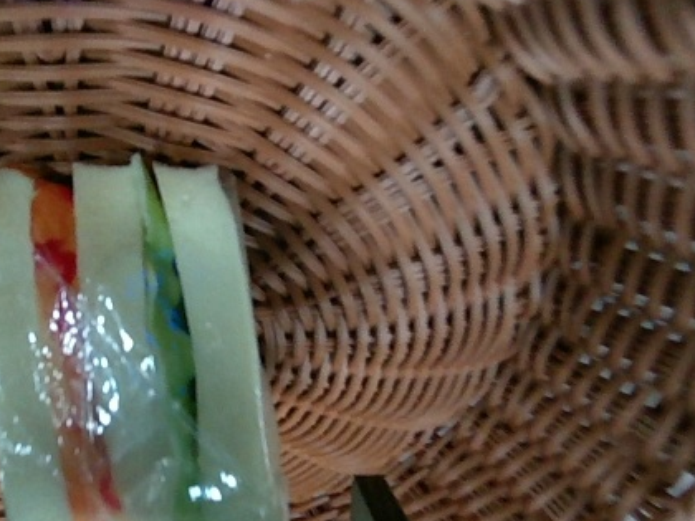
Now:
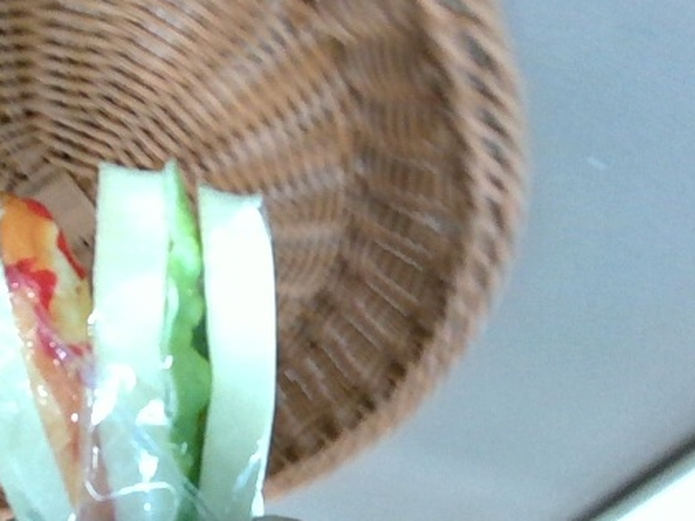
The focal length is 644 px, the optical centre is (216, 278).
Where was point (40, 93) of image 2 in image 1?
hidden
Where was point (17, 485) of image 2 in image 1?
moved
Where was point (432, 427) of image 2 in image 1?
out of view
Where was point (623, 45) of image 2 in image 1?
out of view
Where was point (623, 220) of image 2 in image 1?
out of view
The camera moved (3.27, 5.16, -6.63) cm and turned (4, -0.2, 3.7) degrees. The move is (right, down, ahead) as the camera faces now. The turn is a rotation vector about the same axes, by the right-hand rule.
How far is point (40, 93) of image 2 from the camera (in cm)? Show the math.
In image 1: hidden, so can't triangulate
Depth by eye ≈ 20.6 cm
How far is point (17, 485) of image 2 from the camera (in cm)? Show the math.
In image 1: it moved, so can't triangulate
Depth by eye ≈ 11.2 cm
